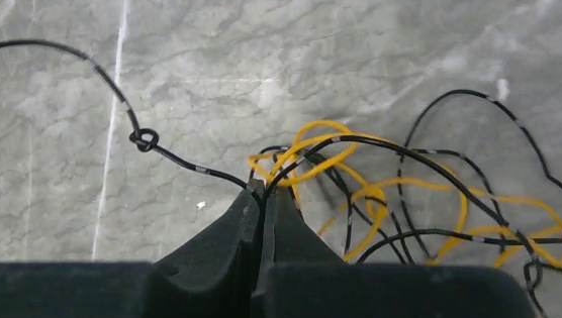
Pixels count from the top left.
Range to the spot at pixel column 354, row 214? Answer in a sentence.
It's 179 mm away.
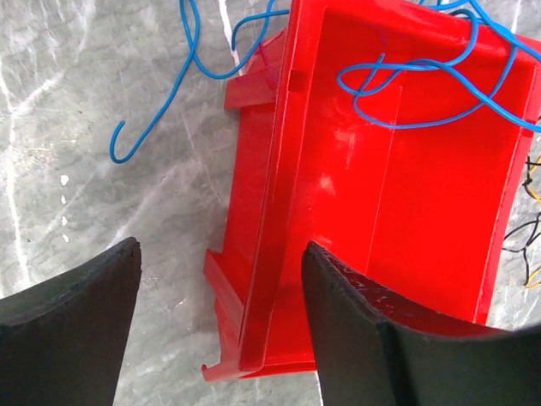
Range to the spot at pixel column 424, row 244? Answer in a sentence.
It's 208 mm away.
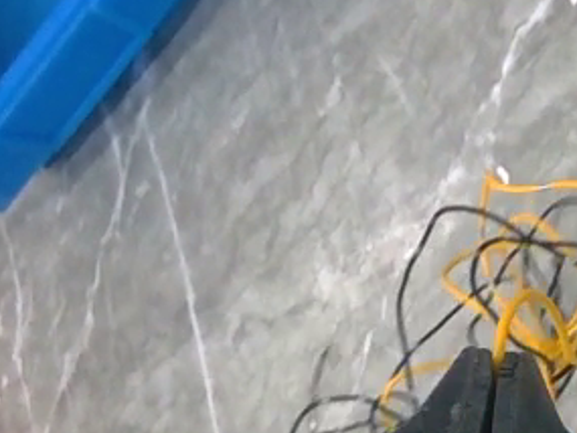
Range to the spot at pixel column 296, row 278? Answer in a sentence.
It's 379 mm away.
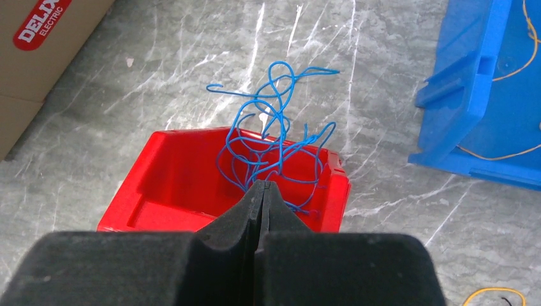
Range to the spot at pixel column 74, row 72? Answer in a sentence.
It's 338 mm away.
